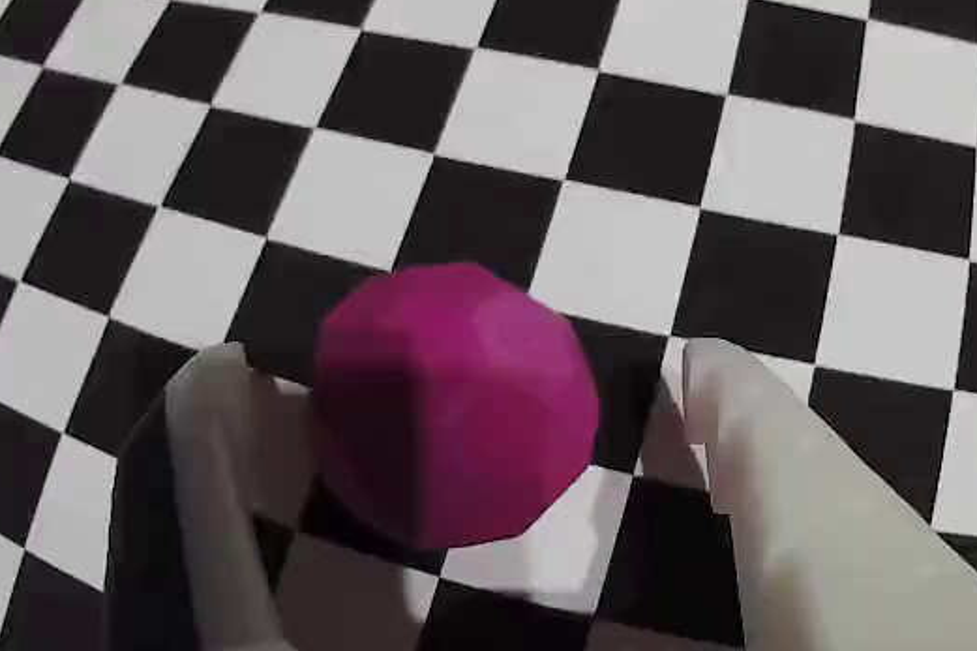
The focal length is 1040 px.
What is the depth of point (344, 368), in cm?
10.7
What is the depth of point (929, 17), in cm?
16.3
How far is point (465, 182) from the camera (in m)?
0.150
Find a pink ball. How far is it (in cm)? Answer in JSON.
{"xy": [454, 398], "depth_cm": 10.2}
